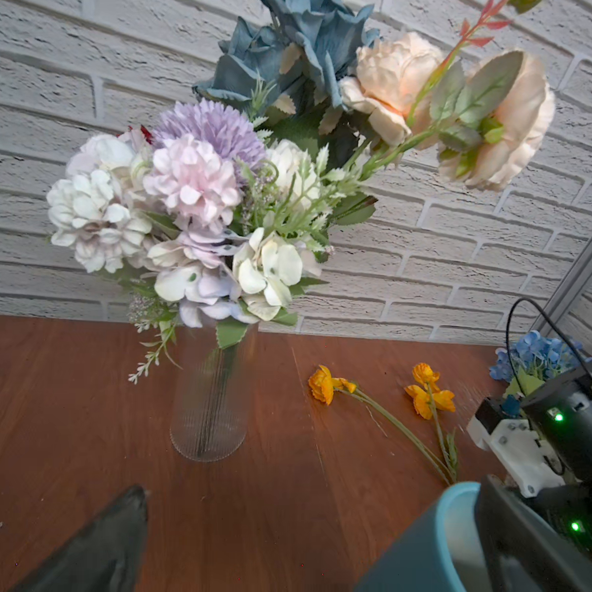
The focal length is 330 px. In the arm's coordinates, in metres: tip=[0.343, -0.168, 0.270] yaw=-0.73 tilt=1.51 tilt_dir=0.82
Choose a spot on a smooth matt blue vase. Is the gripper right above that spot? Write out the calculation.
Smooth matt blue vase: pixel (426, 544)
Going straight down, the gripper lands: below the picture
Offset right in the picture ≈ 0.065 m
Offset up in the picture ≈ 0.019 m
Picture right, in the arm's axes = (cos(yaw), sin(yaw)) = (cos(-0.73), sin(-0.73)) = (0.745, -0.667)
Picture up, in the arm's axes = (-sin(yaw), cos(yaw)) = (0.667, 0.745)
Move = offset right * picture right + offset up * picture up = 0.065 * (0.745, -0.667) + 0.019 * (0.667, 0.745) = (0.061, -0.029) m
Goal = tip + move = (0.343, -0.168) + (0.061, -0.029) = (0.404, -0.197) m
Length of the move = sqrt(0.061^2 + (-0.029)^2) = 0.068 m
Lined up (within 0.02 m)? 0.068 >= 0.02, so no
